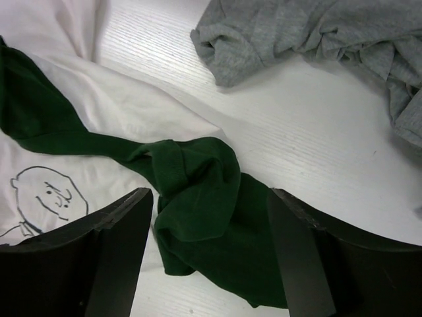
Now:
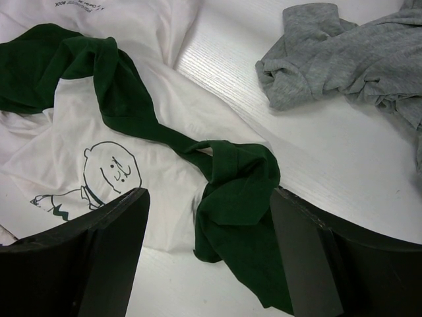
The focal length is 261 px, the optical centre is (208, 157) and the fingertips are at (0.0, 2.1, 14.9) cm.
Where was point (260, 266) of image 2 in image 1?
[239, 268]
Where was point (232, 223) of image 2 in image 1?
[194, 238]
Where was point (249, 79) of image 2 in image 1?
[187, 55]
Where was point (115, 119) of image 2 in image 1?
[30, 140]
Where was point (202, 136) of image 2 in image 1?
[145, 136]
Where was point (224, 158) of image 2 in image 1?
[168, 167]
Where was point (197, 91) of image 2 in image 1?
[126, 83]
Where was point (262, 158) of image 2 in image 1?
[212, 158]
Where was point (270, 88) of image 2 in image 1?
[212, 63]
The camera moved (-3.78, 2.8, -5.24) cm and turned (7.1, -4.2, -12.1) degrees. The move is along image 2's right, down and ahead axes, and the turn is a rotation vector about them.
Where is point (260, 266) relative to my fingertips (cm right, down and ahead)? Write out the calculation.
In image 1: (239, 268)
Lens distortion: small
Without the rotation = (239, 268) rotated by (-7.1, 4.2, 12.1) degrees = (232, 316)
Disparity in y = 316 - 266 = 50 px
Pixels from centre = 316 - 157 = 159 px
Depth = (focal length × move down - pixels from centre × move ahead) / disparity = (261 × 2.8 - 159 × (-5.24)) / 50 = (730.8 - (-833.16)) / 50 = 1563.96 / 50 = 31.3 cm
Right of the camera = (x - centre x) × depth / focal length = (260 - 208) × 31.3 / 261 = 6.2 cm
Down from the camera = (y - centre y) × depth / focal length = (266 - 157) × 31.3 / 261 = 13.1 cm
From the fingertips = (right, down, depth) - fingertips = (6.2, 13.1, 31.3) - (0.0, 2.1, 14.9) = (6.2, 11.0, 16.4) cm
Would the fingertips close on that exact spot? no
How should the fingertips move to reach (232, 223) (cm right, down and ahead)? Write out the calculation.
In image 1: (194, 238)
Lens distortion: small
Without the rotation = (194, 238) rotated by (-7.1, 4.2, 12.1) degrees = (192, 271)
Disparity in y = 271 - 223 = 48 px
Pixels from centre = 271 - 157 = 114 px
Depth = (focal length × move down - pixels from centre × move ahead) / disparity = (261 × 2.8 - 114 × (-5.24)) / 48 = (730.8 - (-597.36)) / 48 = 1328.16 / 48 = 27.7 cm
Right of the camera = (x - centre x) × depth / focal length = (232 - 208) × 27.7 / 261 = 2.5 cm
Down from the camera = (y - centre y) × depth / focal length = (223 - 157) × 27.7 / 261 = 7.0 cm
From the fingertips = (right, down, depth) - fingertips = (2.5, 7.0, 27.7) - (0.0, 2.1, 14.9) = (2.5, 4.9, 12.8) cm
Would the fingertips close on that exact spot? no
